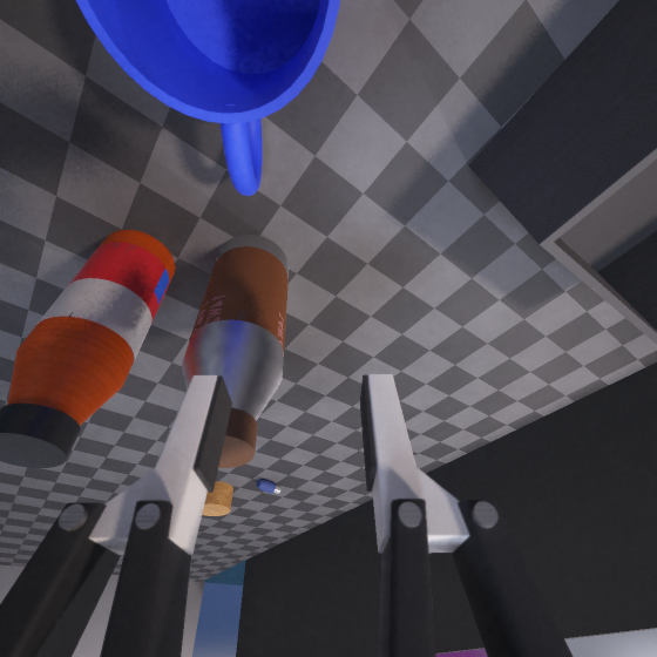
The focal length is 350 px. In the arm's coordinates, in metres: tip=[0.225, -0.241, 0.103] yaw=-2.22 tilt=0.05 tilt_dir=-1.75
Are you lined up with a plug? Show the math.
Plug: pixel (268, 486)
Going straight down, the gripper lands at: (300, 185)
Gap right in the picture ~ -0.071 m
Gap up in the picture ~ -0.409 m
Picture right, in the arm's axes = (cos(yaw), sin(yaw)) = (cos(-2.22), sin(-2.22)) = (-0.605, -0.797)
Picture up, in the arm's axes = (-sin(yaw), cos(yaw)) = (0.797, -0.605)
Move = gap right * picture right + gap up * picture up = -0.071 * (-0.605, -0.797) + (-0.409) * (0.797, -0.605) = (-0.283, 0.304) m
Goal = tip + move = (0.225, -0.241) + (-0.283, 0.304) = (-0.058, 0.063) m
Length of the move = sqrt((-0.283)**2 + 0.304**2) = 0.415 m
Lined up (within 0.02 m)? 0.415 >= 0.02, so no
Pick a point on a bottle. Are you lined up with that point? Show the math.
Bottle: pixel (242, 336)
Going straight down, the gripper lands at: (300, 185)
Gap right in the picture ~ -0.028 m
Gap up in the picture ~ -0.033 m
Picture right, in the arm's axes = (cos(yaw), sin(yaw)) = (cos(-2.22), sin(-2.22)) = (-0.605, -0.797)
Picture up, in the arm's axes = (-sin(yaw), cos(yaw)) = (0.797, -0.605)
Move = gap right * picture right + gap up * picture up = -0.028 * (-0.605, -0.797) + (-0.033) * (0.797, -0.605) = (-0.009, 0.042) m
Goal = tip + move = (0.225, -0.241) + (-0.009, 0.042) = (0.216, -0.199) m
Length of the move = sqrt((-0.009)**2 + 0.042**2) = 0.043 m
Lined up (within 0.02 m)? 0.043 >= 0.02, so no
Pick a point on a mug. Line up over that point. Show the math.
Mug: pixel (219, 60)
Going straight down, the gripper lands at: (300, 185)
Gap right in the picture ~ -0.033 m
Gap up in the picture ~ 0.060 m
Picture right, in the arm's axes = (cos(yaw), sin(yaw)) = (cos(-2.22), sin(-2.22)) = (-0.605, -0.797)
Picture up, in the arm's axes = (-sin(yaw), cos(yaw)) = (0.797, -0.605)
Move = gap right * picture right + gap up * picture up = -0.033 * (-0.605, -0.797) + 0.060 * (0.797, -0.605) = (0.068, -0.010) m
Goal = tip + move = (0.225, -0.241) + (0.068, -0.010) = (0.293, -0.251) m
Length of the move = sqrt(0.068**2 + (-0.010)**2) = 0.069 m
Lined up before the move (within 0.02 m)? 0.069 >= 0.02, so no
